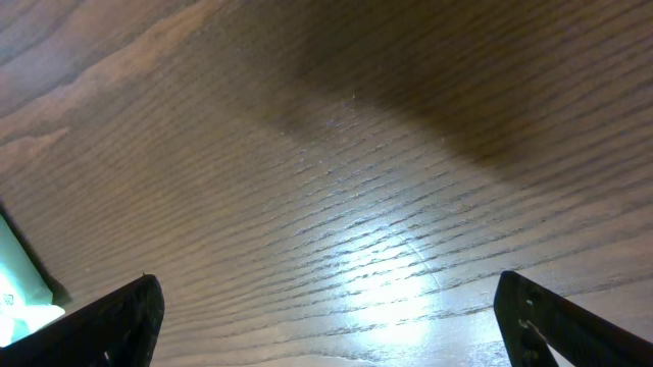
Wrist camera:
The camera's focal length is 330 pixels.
end effector approach distance the green plastic glove packet at (28, 311) = 0.088 meters
gripper centering move for the green plastic glove packet at (28, 311) = left 0.195 meters; down 0.096 meters
